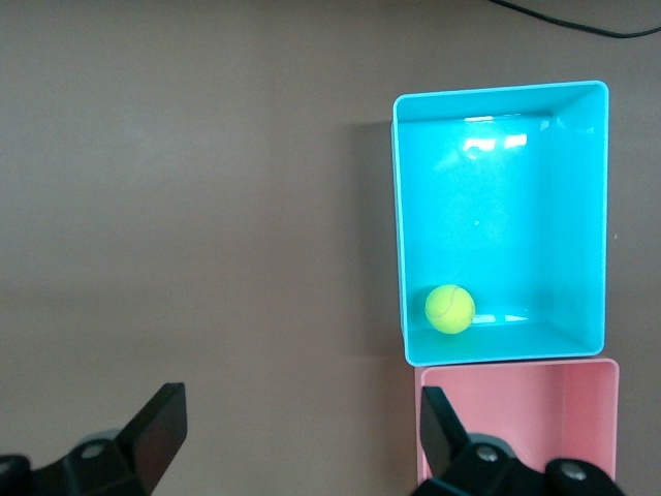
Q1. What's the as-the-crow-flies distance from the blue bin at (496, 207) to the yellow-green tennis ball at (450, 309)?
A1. About 16 cm.

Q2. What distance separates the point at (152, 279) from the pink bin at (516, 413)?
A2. About 58 cm.

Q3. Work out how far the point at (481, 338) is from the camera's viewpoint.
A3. About 54 cm.

